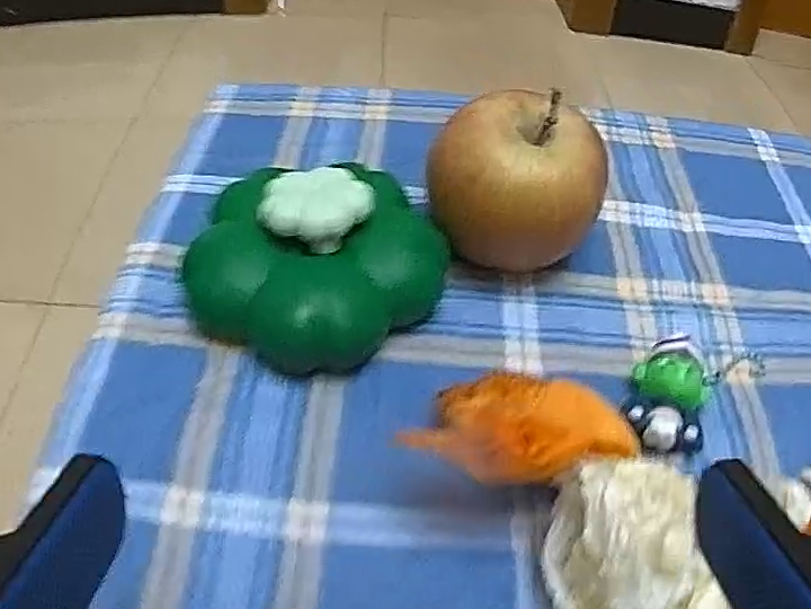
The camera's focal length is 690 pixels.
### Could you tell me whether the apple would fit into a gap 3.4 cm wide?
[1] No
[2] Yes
1

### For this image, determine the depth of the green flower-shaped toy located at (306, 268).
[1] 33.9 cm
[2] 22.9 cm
2

